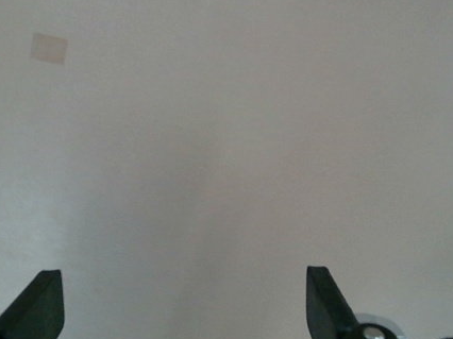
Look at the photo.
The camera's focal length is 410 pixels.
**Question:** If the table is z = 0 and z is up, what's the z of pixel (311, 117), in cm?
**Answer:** about 0.0 centimeters

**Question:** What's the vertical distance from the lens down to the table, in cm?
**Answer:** about 39.2 centimeters

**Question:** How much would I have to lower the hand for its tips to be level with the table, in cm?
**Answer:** about 24.6 centimeters

